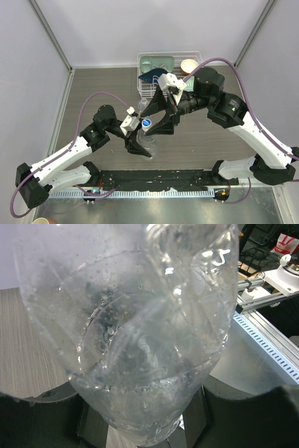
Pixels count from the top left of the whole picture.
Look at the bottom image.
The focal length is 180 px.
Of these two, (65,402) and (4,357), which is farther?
(4,357)

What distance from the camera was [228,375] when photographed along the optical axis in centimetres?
49.4

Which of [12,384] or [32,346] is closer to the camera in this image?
[12,384]

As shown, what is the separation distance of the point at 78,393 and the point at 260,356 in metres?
0.601

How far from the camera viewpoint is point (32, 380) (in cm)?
41.4

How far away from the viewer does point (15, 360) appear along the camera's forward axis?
1.437 ft

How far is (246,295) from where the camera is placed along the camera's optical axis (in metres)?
0.728

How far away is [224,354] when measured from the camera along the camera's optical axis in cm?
53.9

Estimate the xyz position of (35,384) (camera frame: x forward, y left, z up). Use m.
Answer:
(0.408, 0.258, -0.107)

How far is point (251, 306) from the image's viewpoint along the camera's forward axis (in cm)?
67.6

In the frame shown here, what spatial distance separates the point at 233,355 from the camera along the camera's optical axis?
542 millimetres

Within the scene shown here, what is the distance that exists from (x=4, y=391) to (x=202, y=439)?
46.3 centimetres

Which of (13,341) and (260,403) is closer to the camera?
(260,403)

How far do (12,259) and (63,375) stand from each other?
42.8 centimetres

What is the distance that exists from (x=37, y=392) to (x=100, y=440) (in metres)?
0.371

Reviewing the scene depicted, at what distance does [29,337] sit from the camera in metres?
0.486

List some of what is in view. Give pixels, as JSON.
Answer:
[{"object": "clear bottle", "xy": [136, 341]}]

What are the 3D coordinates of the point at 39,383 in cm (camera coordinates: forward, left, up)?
(41.1, 24.9, -10.6)
